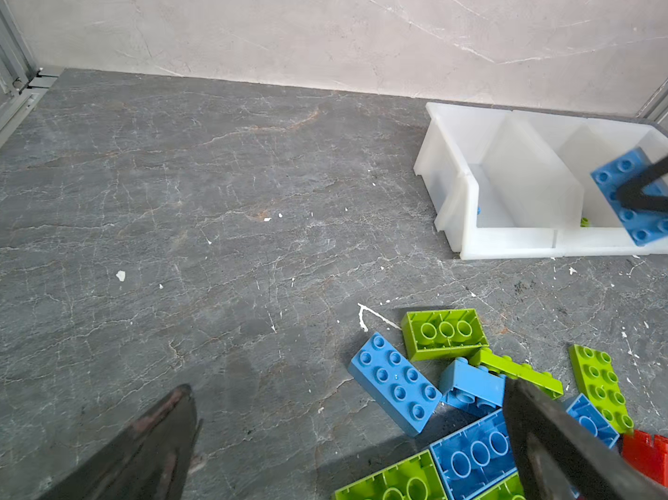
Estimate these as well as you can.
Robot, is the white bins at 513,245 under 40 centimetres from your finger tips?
yes
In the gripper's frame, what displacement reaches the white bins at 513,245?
16.3 centimetres right, 7.0 centimetres down, 21.1 centimetres forward
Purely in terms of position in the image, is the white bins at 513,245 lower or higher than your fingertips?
higher
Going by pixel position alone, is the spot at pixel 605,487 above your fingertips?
no
